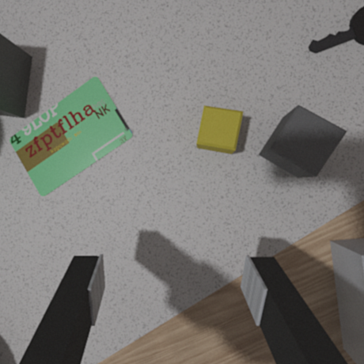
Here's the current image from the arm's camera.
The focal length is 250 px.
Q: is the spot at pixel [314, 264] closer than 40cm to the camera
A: Yes.
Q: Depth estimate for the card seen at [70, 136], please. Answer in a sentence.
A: The depth is 18.0cm.
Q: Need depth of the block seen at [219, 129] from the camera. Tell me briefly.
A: About 14.9cm from the camera.
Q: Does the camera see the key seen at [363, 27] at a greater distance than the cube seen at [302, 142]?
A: Yes.
